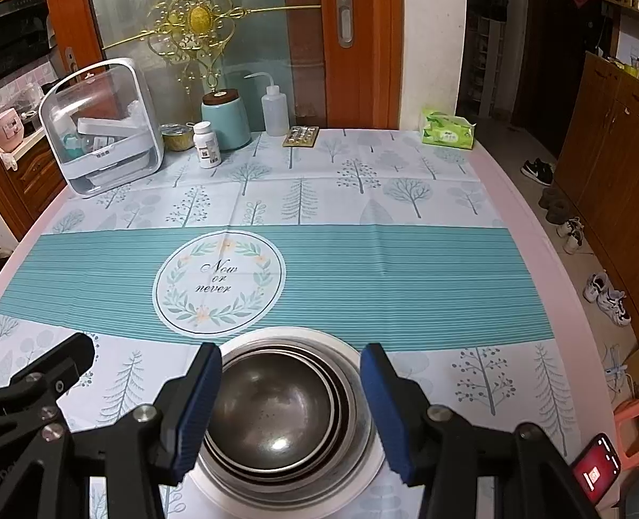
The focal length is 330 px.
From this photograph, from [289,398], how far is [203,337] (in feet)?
0.598

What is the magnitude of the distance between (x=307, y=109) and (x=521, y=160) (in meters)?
2.178

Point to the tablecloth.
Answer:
[396,265]

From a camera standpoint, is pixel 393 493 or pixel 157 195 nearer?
pixel 393 493

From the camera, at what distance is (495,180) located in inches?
24.72

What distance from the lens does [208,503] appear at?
0.249m

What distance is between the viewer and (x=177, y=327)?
1.313 ft

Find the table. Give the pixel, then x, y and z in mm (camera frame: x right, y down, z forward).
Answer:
(514, 199), at (407, -123, 583)

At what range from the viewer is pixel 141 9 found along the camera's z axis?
1.837 ft

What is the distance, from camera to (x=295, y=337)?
0.370 m

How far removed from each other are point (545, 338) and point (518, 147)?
2.646 m

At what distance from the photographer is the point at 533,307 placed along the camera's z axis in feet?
1.332

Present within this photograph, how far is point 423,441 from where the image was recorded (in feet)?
0.228

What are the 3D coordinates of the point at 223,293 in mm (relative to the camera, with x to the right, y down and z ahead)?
(-133, 48, 437)

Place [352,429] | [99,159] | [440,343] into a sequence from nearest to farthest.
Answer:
[352,429], [440,343], [99,159]

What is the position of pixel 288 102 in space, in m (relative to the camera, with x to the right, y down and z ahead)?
(-0.076, -0.419, 0.800)

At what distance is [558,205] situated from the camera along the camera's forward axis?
64.58 inches

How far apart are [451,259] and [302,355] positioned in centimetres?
30.3

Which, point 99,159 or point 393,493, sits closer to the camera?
point 393,493

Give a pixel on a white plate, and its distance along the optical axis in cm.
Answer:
[289,516], 23.4 cm
